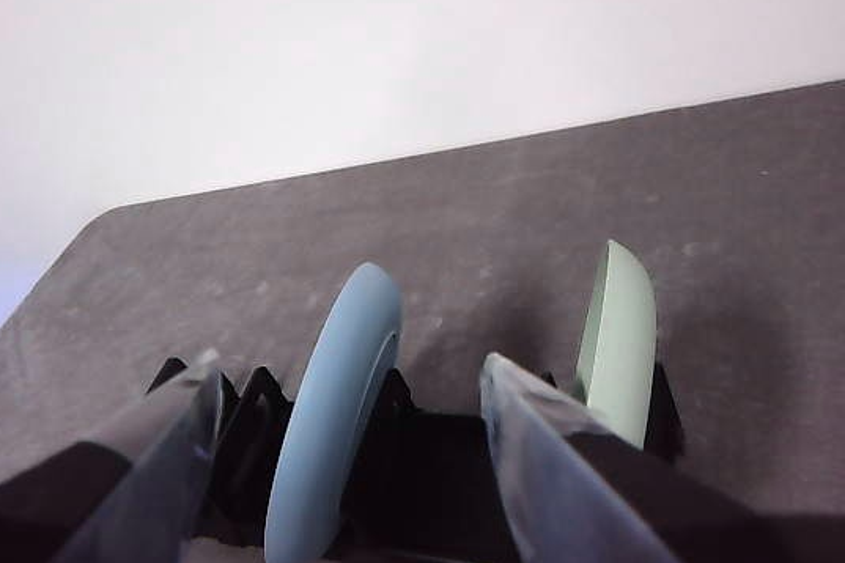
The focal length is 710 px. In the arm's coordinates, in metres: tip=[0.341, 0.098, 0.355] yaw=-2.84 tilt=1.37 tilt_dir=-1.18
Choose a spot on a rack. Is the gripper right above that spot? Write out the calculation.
Rack: pixel (428, 469)
Where the gripper would land: below the picture
Gap right in the picture ~ -0.069 m
Gap up in the picture ~ 0.231 m
Picture right, in the arm's axes = (cos(yaw), sin(yaw)) = (cos(-2.84), sin(-2.84)) = (-0.955, -0.297)
Picture up, in the arm's axes = (-sin(yaw), cos(yaw)) = (0.297, -0.955)
Move = gap right * picture right + gap up * picture up = -0.069 * (-0.955, -0.297) + 0.231 * (0.297, -0.955) = (0.135, -0.200) m
Goal = tip + move = (0.341, 0.098) + (0.135, -0.200) = (0.476, -0.102) m
Length of the move = sqrt(0.135**2 + (-0.200)**2) = 0.241 m
Lined up (within 0.02 m)? 0.241 >= 0.02, so no
